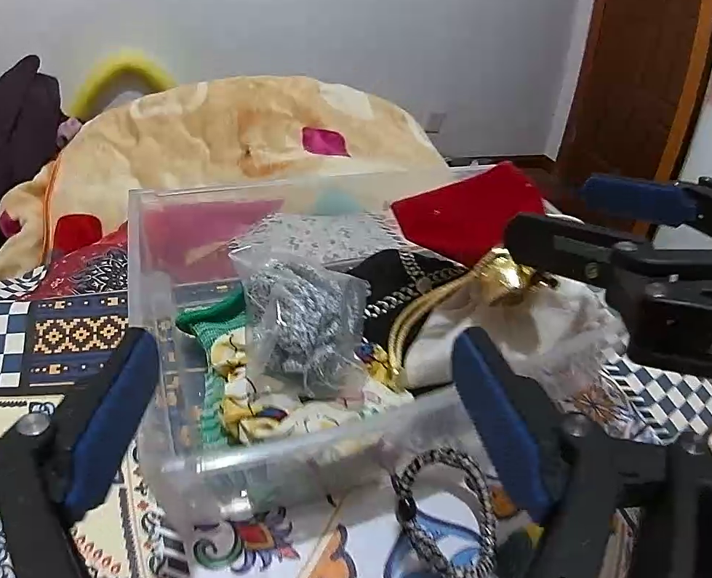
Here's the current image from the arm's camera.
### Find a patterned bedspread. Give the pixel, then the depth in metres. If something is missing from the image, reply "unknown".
(16,343), 0.21 metres

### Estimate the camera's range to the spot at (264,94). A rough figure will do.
Looks like 0.75 metres.

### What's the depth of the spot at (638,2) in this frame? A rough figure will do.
The camera is 1.49 metres from the spot at (638,2).

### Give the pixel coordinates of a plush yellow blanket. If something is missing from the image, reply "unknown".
(234,132)

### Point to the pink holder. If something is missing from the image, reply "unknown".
unknown

